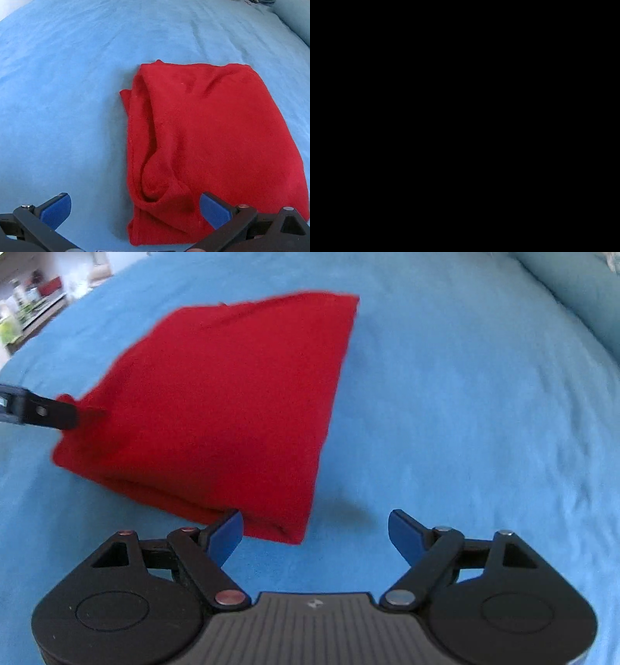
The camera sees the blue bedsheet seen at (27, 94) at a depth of 23.3 cm.
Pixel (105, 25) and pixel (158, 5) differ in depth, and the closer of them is pixel (105, 25).
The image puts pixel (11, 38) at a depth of 33.2 cm.
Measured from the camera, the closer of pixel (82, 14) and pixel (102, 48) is pixel (102, 48).
